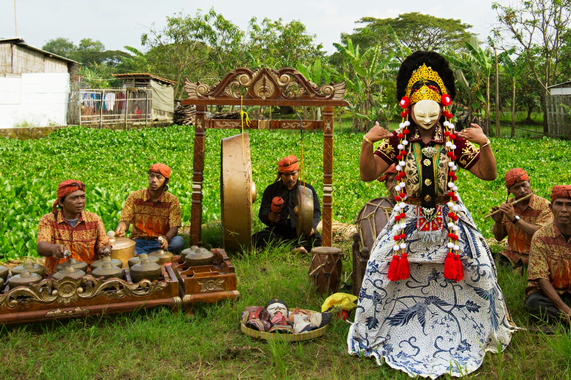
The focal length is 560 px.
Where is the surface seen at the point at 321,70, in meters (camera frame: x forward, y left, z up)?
(21.15, -1.34, 4.54)

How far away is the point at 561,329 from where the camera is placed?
13.5 ft

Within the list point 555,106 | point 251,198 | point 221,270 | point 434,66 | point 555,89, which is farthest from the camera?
point 555,89

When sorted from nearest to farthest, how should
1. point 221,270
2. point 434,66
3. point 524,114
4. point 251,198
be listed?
point 434,66, point 221,270, point 251,198, point 524,114

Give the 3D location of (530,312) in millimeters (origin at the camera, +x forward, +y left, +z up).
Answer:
(4472, -1967, -983)

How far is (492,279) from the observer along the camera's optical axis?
3809 mm

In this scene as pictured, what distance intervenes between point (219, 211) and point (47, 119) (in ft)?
48.7

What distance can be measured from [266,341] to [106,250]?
1.83 m

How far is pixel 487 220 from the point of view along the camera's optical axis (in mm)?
7907

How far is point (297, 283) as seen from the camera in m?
5.45

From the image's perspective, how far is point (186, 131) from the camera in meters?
21.0

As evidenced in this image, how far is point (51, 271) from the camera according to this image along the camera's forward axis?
16.8ft

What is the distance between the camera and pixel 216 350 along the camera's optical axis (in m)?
4.10

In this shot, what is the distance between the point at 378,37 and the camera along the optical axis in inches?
1349

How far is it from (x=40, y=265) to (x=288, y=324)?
2.13 m

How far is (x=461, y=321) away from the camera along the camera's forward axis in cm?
383

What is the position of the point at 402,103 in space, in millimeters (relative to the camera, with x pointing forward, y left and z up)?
(3704, -779, 574)

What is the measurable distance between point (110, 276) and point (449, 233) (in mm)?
2659

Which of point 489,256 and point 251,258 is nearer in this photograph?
point 489,256

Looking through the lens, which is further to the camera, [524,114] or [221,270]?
[524,114]

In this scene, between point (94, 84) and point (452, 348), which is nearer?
point (452, 348)

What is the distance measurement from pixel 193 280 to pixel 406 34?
34.1 meters

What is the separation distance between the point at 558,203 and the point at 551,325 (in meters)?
0.95
